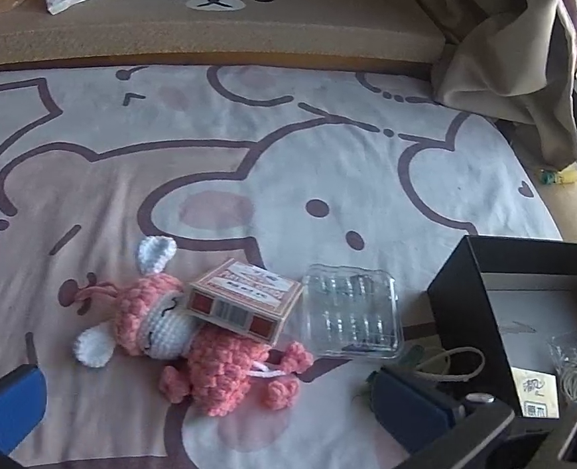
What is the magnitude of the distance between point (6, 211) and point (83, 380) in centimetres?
17.6

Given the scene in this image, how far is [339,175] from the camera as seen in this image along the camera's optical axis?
1.509 feet

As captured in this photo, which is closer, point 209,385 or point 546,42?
point 209,385

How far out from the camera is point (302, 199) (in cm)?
43.1

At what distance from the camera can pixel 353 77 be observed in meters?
0.583

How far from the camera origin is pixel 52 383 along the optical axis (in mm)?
289

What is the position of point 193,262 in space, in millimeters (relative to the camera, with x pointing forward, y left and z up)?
(370, 72, -21)

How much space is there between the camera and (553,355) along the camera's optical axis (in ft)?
1.187

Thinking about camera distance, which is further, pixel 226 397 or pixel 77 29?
pixel 77 29

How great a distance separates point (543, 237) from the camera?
0.468 m

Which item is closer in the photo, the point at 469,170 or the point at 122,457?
the point at 122,457

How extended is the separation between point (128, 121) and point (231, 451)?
33.3 centimetres

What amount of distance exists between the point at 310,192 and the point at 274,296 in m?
0.153

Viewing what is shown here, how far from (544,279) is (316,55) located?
355 mm

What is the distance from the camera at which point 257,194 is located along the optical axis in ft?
1.397

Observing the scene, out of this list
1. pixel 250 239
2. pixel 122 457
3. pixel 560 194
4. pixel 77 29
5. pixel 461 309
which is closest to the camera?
pixel 122 457

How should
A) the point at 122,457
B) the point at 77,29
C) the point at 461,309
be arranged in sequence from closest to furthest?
the point at 122,457
the point at 461,309
the point at 77,29

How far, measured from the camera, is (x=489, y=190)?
490 mm

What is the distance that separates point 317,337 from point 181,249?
0.125 m

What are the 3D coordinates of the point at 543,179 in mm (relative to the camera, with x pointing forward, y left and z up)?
(608, -350, 76)

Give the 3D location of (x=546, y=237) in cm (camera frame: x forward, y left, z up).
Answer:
(47.0, -27.2, 0.0)

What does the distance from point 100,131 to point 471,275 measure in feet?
1.180

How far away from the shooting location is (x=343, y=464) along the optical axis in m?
0.291
